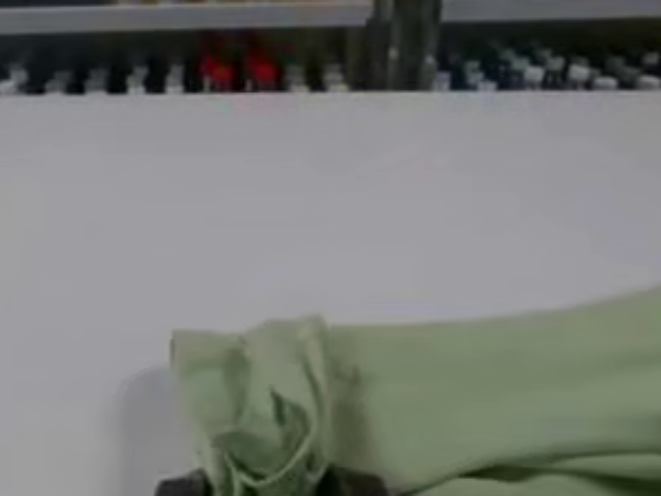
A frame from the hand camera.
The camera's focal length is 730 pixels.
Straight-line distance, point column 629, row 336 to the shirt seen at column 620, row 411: 5.5 centimetres.
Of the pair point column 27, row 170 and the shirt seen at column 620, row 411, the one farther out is point column 27, row 170.
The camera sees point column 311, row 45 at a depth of 147.3 centimetres.
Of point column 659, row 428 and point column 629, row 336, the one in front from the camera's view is point column 659, row 428.
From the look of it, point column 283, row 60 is 146.6 centimetres from the camera.
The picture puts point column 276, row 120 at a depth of 54.7 centimetres.
